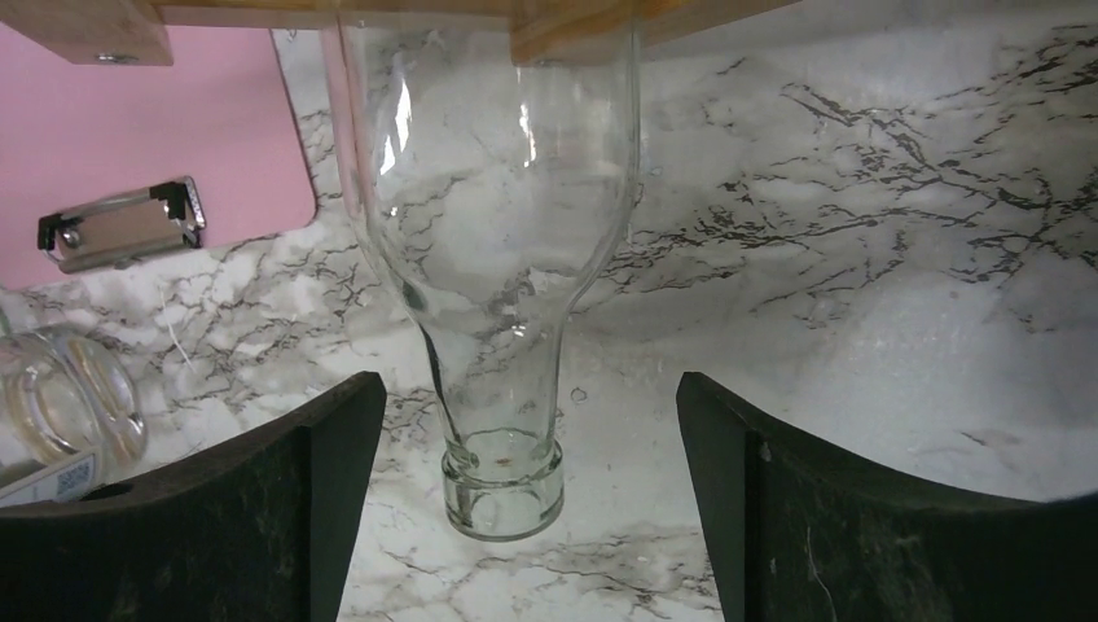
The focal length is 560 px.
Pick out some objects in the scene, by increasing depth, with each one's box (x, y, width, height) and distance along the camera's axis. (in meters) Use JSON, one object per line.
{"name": "clear glass bottle", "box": [325, 0, 313, 542], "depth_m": 0.173}
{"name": "pink clipboard", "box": [0, 23, 316, 266], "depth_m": 0.217}
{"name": "clear glass jar", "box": [0, 327, 146, 162], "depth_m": 0.266}

